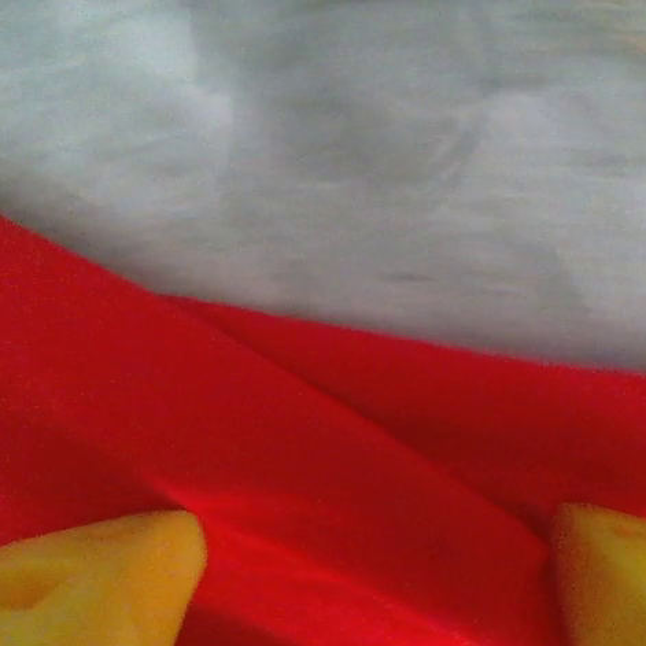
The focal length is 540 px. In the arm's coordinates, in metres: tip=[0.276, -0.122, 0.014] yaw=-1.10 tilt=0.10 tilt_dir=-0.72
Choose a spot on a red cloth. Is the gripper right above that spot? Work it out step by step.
Red cloth: pixel (325, 454)
Going straight down, the gripper lands at: (365, 532)
Error right in the image: about -0.006 m
Error up in the image: about 0.021 m
Image right, in the arm's axes = (cos(yaw), sin(yaw)) = (cos(-1.10), sin(-1.10)) = (0.454, -0.891)
Image up, in the arm's axes = (-sin(yaw), cos(yaw)) = (0.891, 0.454)
Move = error right * image right + error up * image up = -0.006 * (0.454, -0.891) + 0.021 * (0.891, 0.454) = (0.016, 0.015) m
Goal = tip + move = (0.276, -0.122) + (0.016, 0.015) = (0.292, -0.107) m
Length of the move = sqrt(0.016^2 + 0.015^2) = 0.022 m
Lined up (within 0.02 m)? 0.022 >= 0.02, so no
